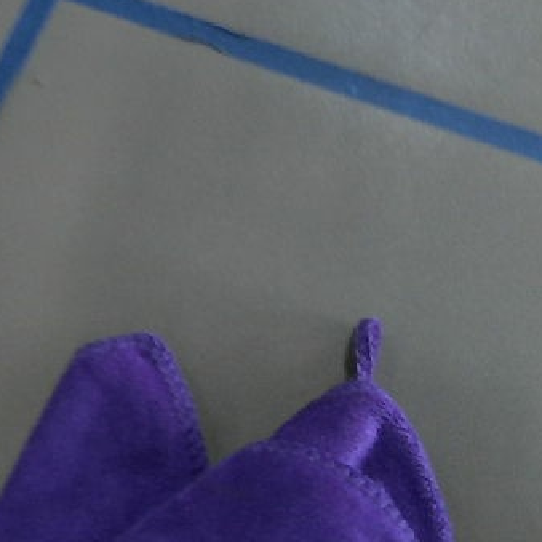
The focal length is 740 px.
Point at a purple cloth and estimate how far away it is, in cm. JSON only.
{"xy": [317, 528], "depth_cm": 17.9}
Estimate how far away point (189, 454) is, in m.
0.216
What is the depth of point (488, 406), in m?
0.233
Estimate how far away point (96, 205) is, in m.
0.243
